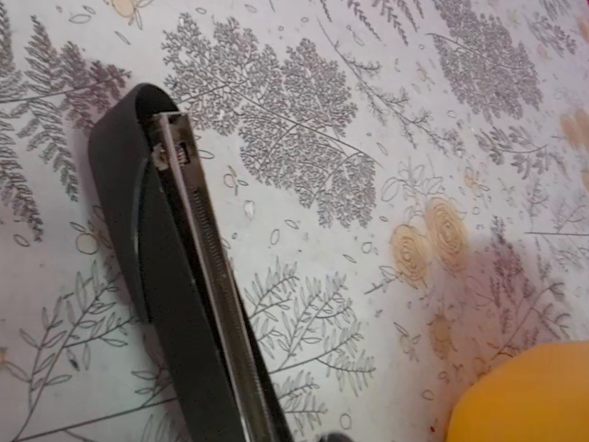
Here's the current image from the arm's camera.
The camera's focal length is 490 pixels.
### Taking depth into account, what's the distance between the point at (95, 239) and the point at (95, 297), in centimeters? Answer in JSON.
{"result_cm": 1.7}

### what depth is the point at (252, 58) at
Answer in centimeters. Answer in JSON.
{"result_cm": 22.7}

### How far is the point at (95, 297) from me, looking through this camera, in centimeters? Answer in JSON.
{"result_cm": 14.5}

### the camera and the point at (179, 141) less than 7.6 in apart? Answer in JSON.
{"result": true}

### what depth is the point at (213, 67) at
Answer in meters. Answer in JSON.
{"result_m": 0.207}

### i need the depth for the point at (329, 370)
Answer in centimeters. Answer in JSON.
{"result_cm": 22.0}

